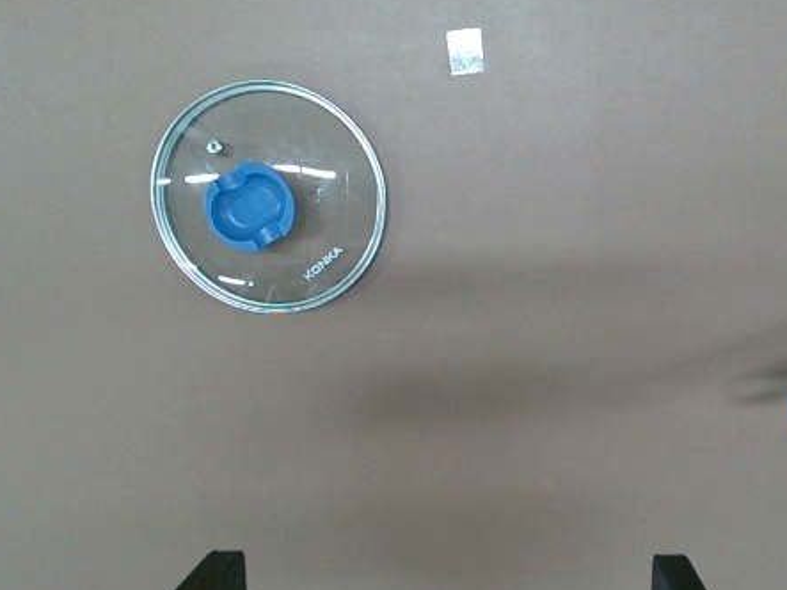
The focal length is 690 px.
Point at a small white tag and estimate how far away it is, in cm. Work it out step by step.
Position in the image: (468, 52)
Opposite edges: (463, 28), (468, 74)
Size in pixels = sqrt((468 - 463)^2 + (74 - 28)^2) = 46 px
Actual size: about 3.2 cm
Depth = focal length * actual size / size in pixels = 690 * 3.2 / 46 = 48.0 cm
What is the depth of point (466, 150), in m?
0.51
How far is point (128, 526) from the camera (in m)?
0.57
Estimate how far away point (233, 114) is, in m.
0.49
